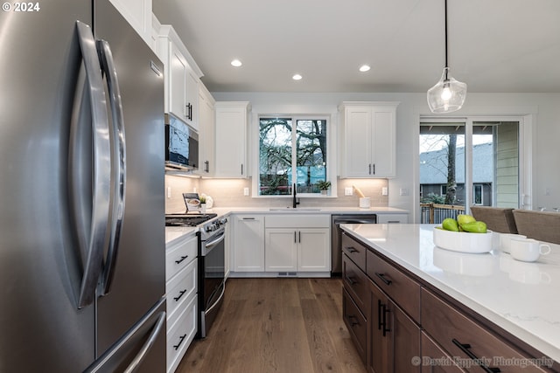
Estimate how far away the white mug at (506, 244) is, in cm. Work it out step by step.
Edges: (499, 238), (526, 238)
Actual span ≈ 12.7 cm
Apparent span = 526 - 499 = 27 px
Focal length ≈ 250 px
Depth = focal length * actual span / apparent span = 250 * 12.7 / 27 = 117.6 cm
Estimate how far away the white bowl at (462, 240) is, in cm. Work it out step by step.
Edges: (433, 239), (492, 243)
Actual span ≈ 26.5 cm
Apparent span = sqrt((492 - 433)^2 + (243 - 239)^2) = 59 px
Depth = focal length * actual span / apparent span = 250 * 26.5 / 59 = 112.3 cm
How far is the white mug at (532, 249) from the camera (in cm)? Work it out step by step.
Edges: (509, 248), (550, 252)
Actual span ≈ 16.6 cm
Apparent span = sqrt((550 - 509)^2 + (252 - 248)^2) = 41 px
Depth = focal length * actual span / apparent span = 250 * 16.6 / 41 = 101.2 cm
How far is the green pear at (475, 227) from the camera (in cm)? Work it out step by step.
Edges: (461, 227), (486, 227)
Actual span ≈ 11.6 cm
Apparent span = 486 - 461 = 25 px
Depth = focal length * actual span / apparent span = 250 * 11.6 / 25 = 116.0 cm
